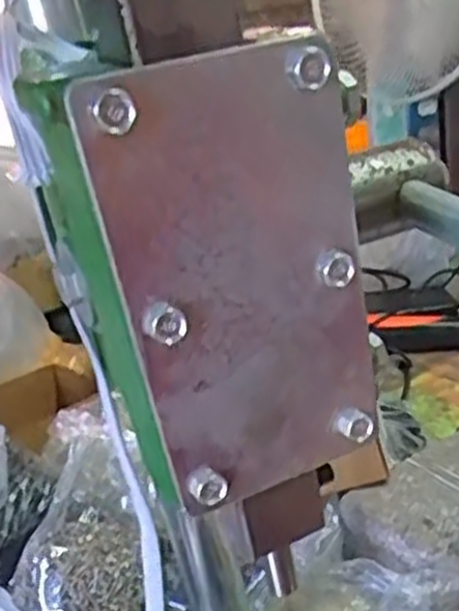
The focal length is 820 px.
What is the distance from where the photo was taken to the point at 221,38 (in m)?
0.231

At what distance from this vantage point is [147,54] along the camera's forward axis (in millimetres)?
225

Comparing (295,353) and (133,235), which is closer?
(133,235)

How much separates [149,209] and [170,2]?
0.160ft

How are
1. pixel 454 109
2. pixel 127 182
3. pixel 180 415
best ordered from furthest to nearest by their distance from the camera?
pixel 454 109 > pixel 180 415 > pixel 127 182

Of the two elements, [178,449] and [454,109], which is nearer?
[178,449]

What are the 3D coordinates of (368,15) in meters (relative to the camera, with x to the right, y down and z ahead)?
(0.215, -0.428, 1.333)

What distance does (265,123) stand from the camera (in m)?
0.235

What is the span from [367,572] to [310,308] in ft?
1.054

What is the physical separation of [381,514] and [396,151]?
30.0 centimetres

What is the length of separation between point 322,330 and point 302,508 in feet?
0.225

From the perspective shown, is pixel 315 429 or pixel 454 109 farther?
pixel 454 109

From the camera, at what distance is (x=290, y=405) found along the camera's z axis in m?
0.265

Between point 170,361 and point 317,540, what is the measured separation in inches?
14.01

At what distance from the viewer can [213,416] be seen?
0.839 ft

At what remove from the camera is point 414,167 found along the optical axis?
0.316 m

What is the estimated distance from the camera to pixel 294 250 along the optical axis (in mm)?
251

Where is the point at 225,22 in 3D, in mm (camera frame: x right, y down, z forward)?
(0, -70, 231)

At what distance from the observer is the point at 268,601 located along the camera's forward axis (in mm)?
542

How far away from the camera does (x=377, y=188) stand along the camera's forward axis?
0.313 m

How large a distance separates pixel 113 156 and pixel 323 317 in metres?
0.079

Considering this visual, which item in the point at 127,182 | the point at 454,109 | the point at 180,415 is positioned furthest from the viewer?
the point at 454,109

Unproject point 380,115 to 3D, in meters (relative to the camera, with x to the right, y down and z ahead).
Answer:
(0.266, -0.322, 1.492)
